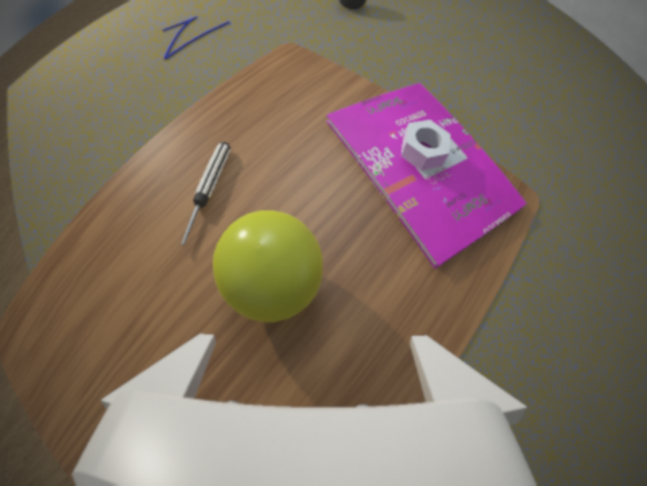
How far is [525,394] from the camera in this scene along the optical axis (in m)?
0.21

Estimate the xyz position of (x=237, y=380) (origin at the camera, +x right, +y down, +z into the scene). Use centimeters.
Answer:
(-6.2, 9.7, 21.5)

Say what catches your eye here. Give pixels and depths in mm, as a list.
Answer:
- screwdriver [208,181]: 260 mm
- ball [267,266]: 174 mm
- nut [430,138]: 274 mm
- book [429,195]: 261 mm

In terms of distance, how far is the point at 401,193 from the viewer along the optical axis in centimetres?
26.1

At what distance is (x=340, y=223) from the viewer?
26.1 centimetres

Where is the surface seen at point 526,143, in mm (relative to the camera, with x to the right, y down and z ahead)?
(225, -112, 304)

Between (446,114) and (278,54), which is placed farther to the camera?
(278,54)

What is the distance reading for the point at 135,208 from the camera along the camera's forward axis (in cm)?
26.5

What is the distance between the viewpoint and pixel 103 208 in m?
0.27

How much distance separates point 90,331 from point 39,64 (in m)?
0.55

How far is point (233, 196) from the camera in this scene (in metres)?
0.27

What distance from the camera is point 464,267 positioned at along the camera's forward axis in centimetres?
24.8

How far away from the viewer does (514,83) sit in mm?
345

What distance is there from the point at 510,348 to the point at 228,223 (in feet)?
0.83

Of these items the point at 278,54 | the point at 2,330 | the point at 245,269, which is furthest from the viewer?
the point at 278,54

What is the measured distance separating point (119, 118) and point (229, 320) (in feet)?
0.90

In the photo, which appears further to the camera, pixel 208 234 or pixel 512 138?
pixel 512 138

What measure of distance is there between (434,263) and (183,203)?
0.22m
